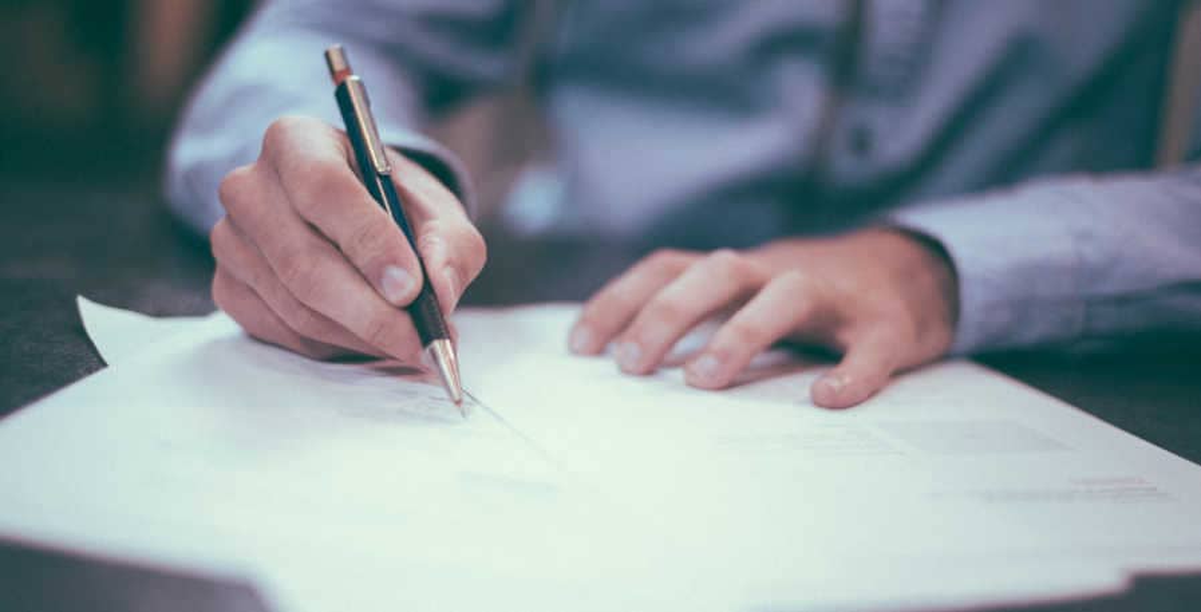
The true length of the pen at [395, 210], not its pixel size, is 13.0 centimetres.
